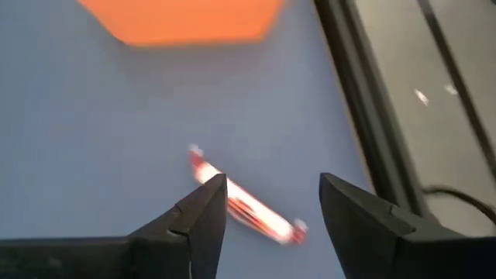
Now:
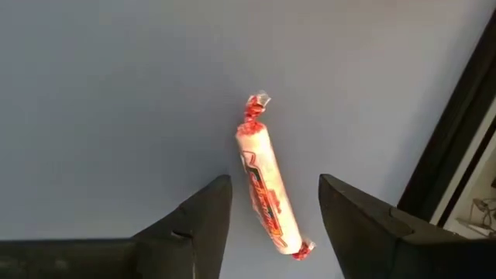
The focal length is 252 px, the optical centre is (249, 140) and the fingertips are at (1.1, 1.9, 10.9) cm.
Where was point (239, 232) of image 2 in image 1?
[237, 242]
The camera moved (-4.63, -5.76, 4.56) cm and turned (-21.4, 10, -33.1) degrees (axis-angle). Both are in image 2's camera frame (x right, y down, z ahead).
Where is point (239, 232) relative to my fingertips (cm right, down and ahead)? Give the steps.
Match in image 1: (237, 242)
Lens distortion: small
With the camera's turn undone = (237, 242) rotated by (21.4, -10, 33.1) degrees = (169, 115)
Parallax in y = 115 - 232 = -117 px
Pixels from centre = 115 - 140 = -25 px
Depth = (focal length · move down - pixels from centre · move ahead) / parallax = (252 · (-5.76) - (-25) · 4.56) / (-117) = (-1451.52 - (-114)) / (-117) = -1337.52 / (-117) = 11.4 cm
Right of the camera = (x - centre x) · depth / focal length = (239 - 249) · 11.4 / 252 = -0.5 cm
Down from the camera = (y - centre y) · depth / focal length = (232 - 140) · 11.4 / 252 = 4.2 cm
From the fingertips = (right, down, depth) - fingertips = (-0.5, 4.2, 11.4) - (1.1, 1.9, 10.9) = (-1.6, 2.3, 0.5) cm
If I closed now, would that point be between the fingertips? no
